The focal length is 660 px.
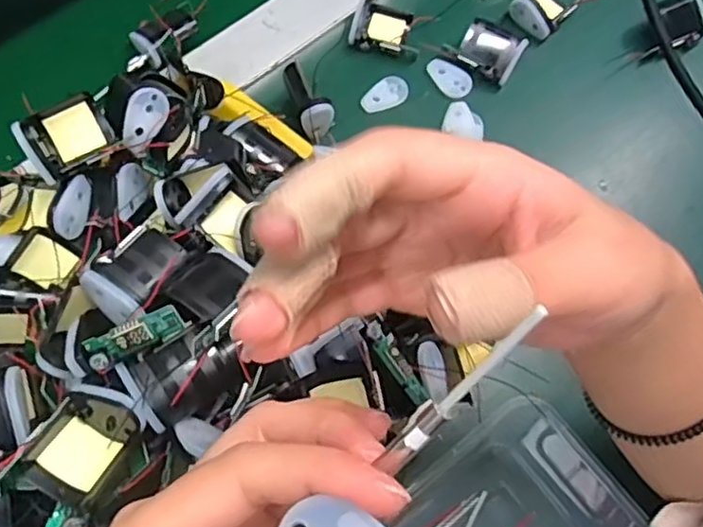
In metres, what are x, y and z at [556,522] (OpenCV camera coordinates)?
(0.111, 0.141, 0.378)

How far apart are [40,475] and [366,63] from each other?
34.0cm

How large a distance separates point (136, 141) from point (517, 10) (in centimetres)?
29.8

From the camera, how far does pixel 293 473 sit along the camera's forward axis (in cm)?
15.6

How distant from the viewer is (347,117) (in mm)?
460

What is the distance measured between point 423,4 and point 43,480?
407 millimetres

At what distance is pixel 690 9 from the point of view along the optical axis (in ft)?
1.607

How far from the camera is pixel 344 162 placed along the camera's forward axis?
15.2 cm

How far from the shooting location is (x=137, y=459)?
0.297 m

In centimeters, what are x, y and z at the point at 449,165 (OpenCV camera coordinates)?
(2.5, -2.6, 17.0)

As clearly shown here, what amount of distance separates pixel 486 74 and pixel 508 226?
31.5cm

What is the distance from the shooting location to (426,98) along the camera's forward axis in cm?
47.1

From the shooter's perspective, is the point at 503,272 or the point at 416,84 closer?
the point at 503,272

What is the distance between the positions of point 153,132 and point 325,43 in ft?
0.546

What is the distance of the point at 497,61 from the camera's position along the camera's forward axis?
0.463 meters

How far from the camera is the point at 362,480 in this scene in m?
0.150

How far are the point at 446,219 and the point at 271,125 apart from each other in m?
0.256

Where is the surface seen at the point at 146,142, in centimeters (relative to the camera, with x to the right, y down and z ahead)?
(-11.4, -6.8, 35.8)

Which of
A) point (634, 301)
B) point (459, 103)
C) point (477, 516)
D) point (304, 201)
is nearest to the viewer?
point (304, 201)

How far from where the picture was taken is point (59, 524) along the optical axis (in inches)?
10.18

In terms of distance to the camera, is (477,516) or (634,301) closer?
(634,301)

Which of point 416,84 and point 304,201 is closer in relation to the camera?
point 304,201

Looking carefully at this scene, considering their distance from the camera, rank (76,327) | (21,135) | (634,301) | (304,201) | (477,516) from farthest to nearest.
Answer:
1. (477,516)
2. (21,135)
3. (76,327)
4. (634,301)
5. (304,201)
